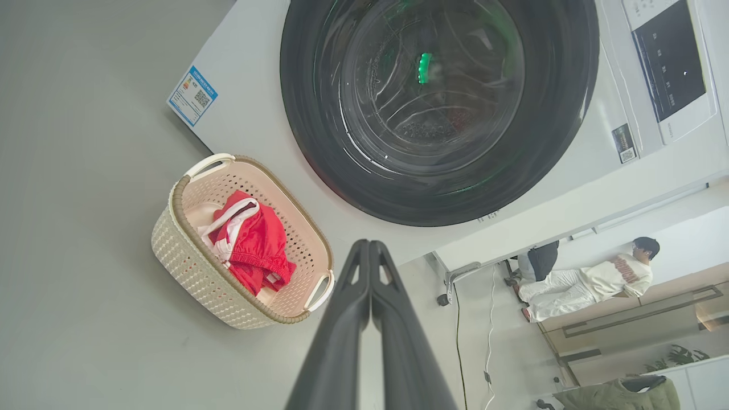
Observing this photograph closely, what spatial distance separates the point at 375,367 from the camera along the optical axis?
0.699 metres

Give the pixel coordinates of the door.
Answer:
[438, 108]

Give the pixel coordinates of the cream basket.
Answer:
[188, 268]

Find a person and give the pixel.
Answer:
(592,279)
